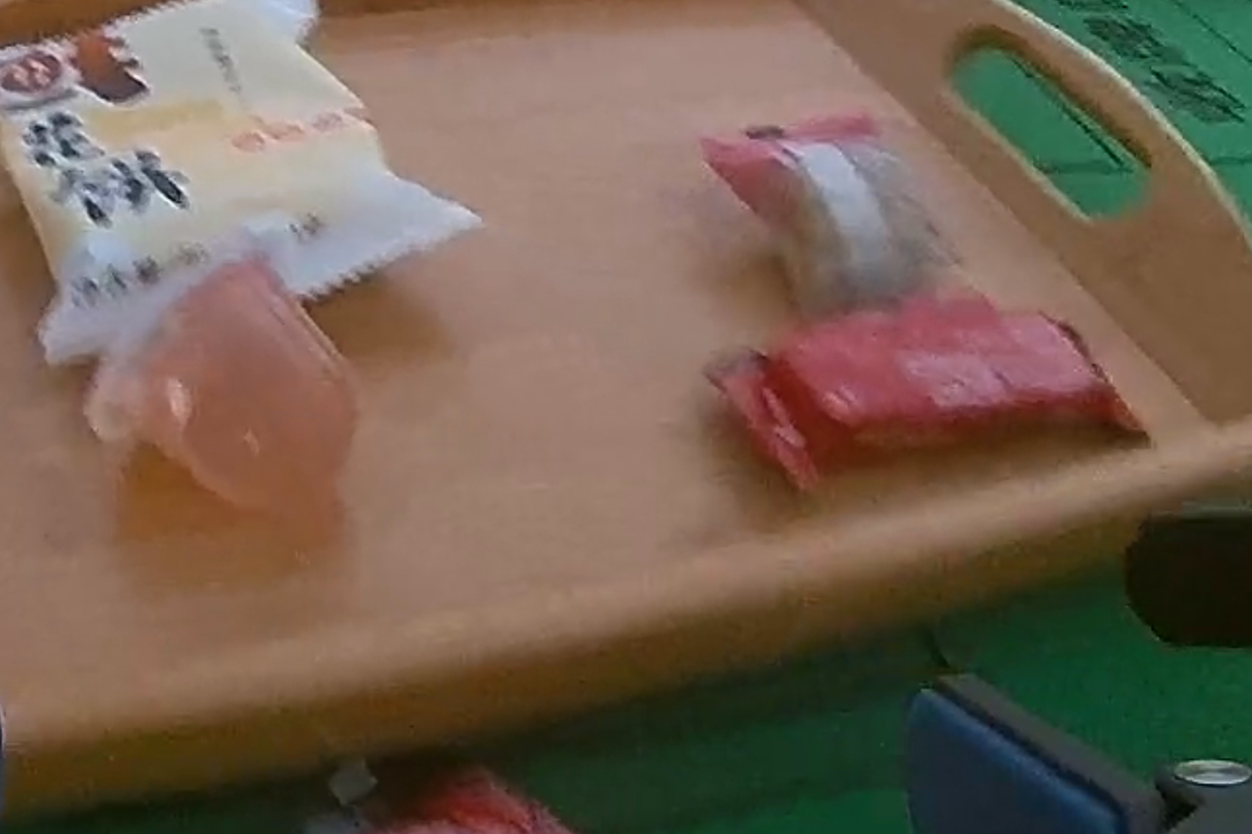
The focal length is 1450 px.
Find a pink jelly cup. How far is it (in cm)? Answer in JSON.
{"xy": [238, 407], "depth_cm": 24.5}
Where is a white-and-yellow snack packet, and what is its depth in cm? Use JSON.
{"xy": [182, 165], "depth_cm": 29.5}
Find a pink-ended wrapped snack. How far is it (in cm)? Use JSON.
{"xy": [831, 221], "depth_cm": 30.2}
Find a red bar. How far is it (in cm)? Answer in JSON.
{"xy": [927, 384], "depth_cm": 27.1}
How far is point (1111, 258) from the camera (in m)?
0.33
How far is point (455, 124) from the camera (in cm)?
36.7
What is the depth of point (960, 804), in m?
0.12
